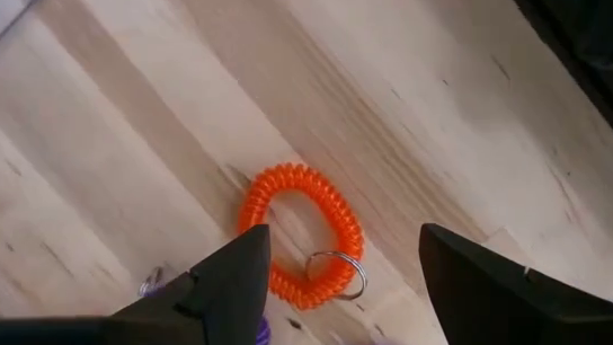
Measured at the fingertips, my distance to the orange keychain near (299, 237) is 2 inches.
